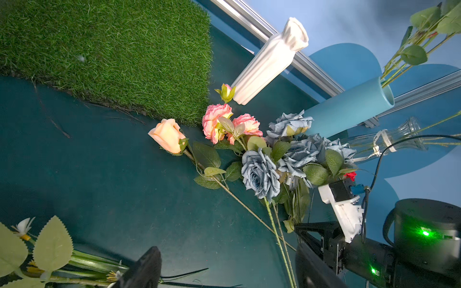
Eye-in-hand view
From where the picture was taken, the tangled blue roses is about 28.5 cm away.
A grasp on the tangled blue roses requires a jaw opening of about 6.0 cm.
